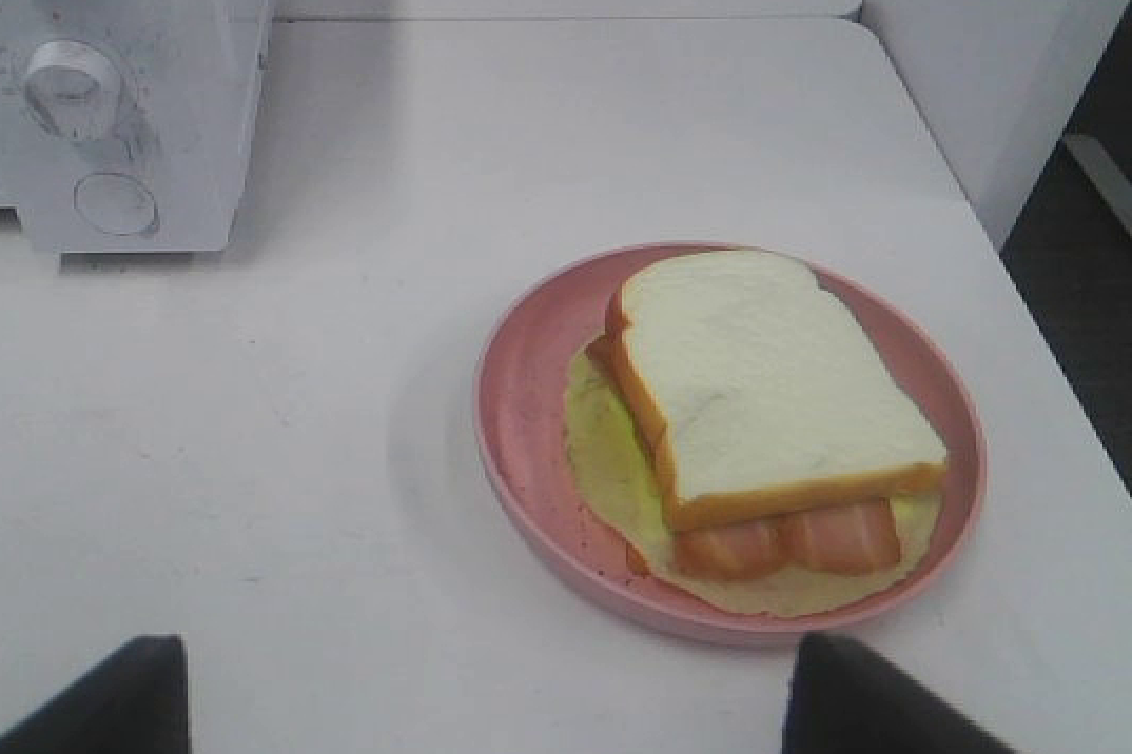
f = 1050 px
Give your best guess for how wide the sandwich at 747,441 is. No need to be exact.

Roughly 130 mm

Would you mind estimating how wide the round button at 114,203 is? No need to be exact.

Roughly 36 mm

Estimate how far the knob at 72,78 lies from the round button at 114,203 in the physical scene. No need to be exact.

Roughly 74 mm

